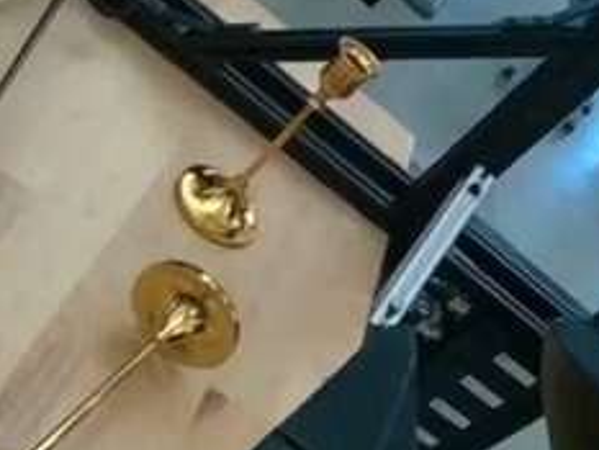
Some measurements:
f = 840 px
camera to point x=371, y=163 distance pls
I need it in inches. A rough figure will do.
29 inches
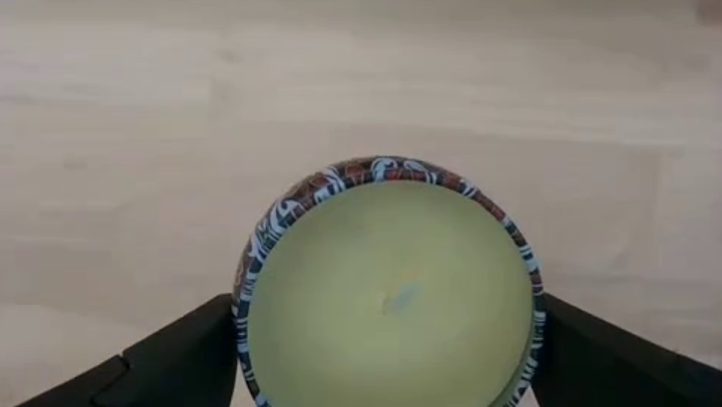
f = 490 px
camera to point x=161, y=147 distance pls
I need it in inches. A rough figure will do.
8 inches
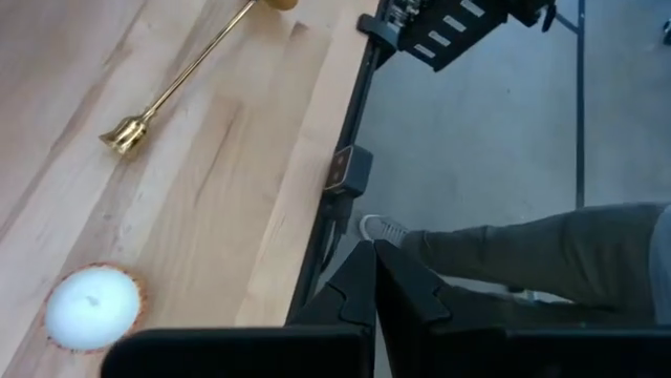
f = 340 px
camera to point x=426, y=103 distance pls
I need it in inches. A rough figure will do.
64 inches
